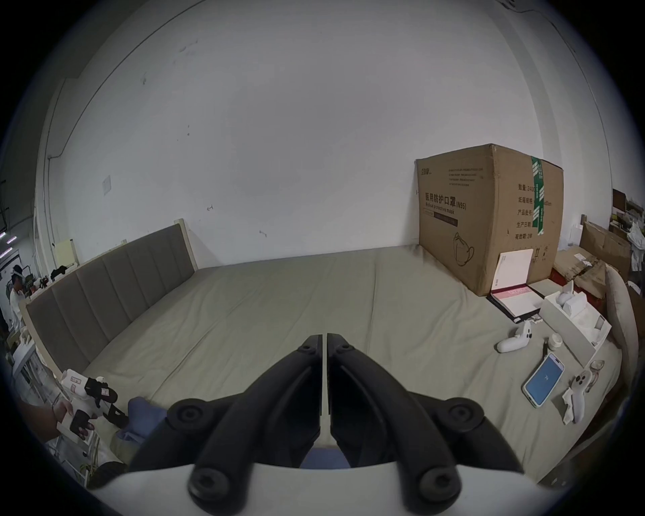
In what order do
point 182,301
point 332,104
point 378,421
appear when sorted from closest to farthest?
point 378,421
point 182,301
point 332,104

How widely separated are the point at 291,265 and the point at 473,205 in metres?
0.873

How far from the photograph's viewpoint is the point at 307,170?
0.963m

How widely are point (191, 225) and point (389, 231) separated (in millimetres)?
1287

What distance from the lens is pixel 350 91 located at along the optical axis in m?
0.778

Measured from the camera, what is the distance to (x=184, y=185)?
99.8 cm

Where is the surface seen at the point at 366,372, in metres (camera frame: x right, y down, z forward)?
(0.018, 0.047, 0.068)

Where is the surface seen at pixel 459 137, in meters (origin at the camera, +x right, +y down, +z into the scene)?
(0.831, -0.731, 0.802)

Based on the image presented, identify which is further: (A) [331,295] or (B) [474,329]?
(A) [331,295]

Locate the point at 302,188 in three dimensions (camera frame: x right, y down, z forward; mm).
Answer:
(-111, -380, 999)

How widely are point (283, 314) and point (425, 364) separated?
43.7 centimetres

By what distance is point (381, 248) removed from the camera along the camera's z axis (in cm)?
106.7

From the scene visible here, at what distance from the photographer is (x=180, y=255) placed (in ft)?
3.363

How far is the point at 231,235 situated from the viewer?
111.2 centimetres

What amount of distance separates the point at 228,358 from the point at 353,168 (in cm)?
100.6

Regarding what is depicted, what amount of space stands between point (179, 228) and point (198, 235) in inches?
5.72

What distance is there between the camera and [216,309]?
2.165ft

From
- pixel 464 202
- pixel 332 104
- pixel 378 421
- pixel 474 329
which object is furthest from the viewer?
pixel 332 104

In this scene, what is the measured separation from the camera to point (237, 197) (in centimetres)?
102.6

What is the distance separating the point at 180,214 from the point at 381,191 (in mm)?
1320

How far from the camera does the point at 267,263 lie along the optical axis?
1.068 metres

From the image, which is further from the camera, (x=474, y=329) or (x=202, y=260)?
(x=202, y=260)
